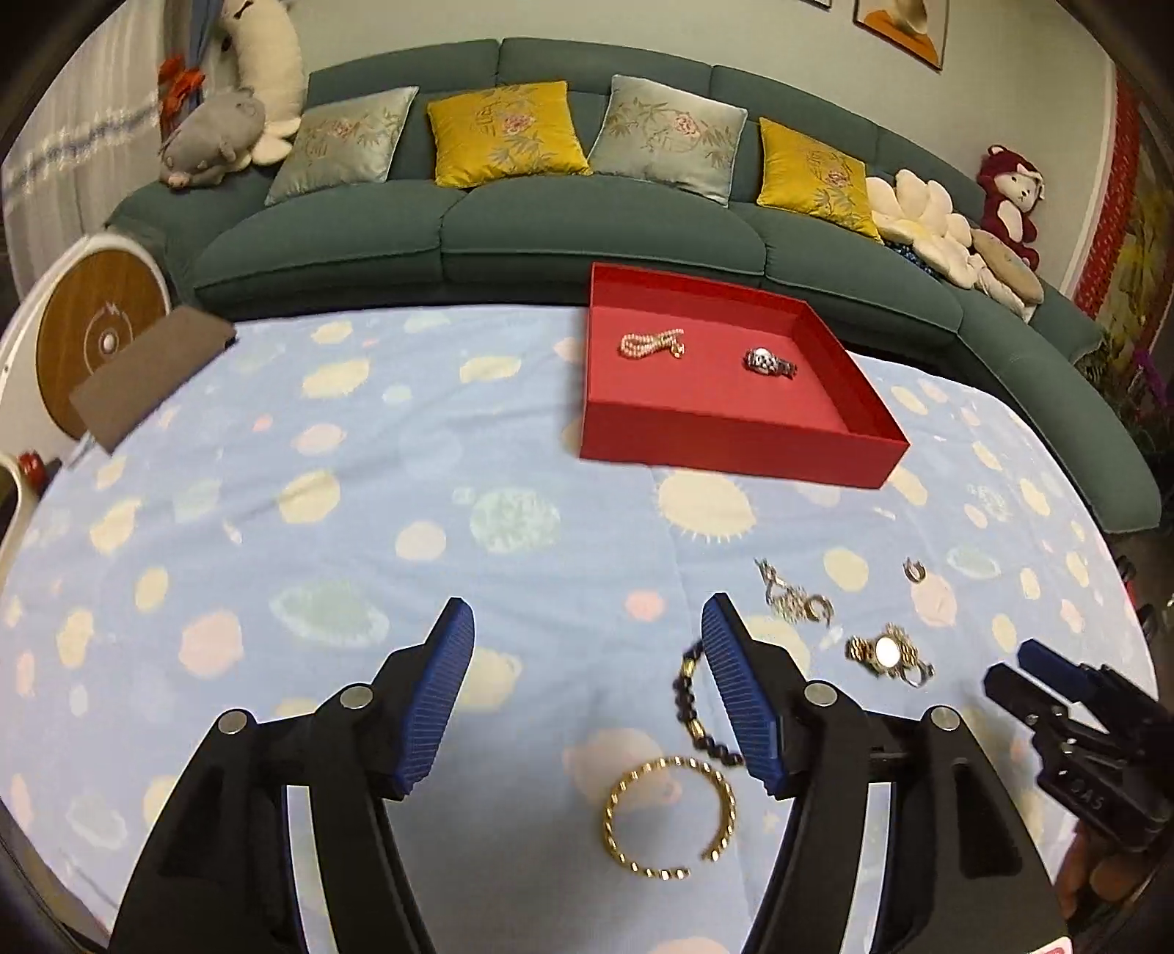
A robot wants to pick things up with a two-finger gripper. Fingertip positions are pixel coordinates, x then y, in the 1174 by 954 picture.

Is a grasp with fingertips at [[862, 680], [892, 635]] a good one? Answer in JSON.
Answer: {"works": true}

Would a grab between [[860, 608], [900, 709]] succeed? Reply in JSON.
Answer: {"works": true}

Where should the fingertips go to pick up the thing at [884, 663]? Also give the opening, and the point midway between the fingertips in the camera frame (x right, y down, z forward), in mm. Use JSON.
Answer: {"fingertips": [[850, 673], [905, 644]], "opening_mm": 51, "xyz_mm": [165, 94, 210]}

